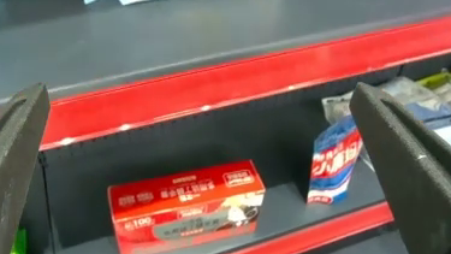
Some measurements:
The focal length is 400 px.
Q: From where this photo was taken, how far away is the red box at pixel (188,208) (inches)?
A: 23.7 in
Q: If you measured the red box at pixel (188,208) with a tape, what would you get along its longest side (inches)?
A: 9.3 in
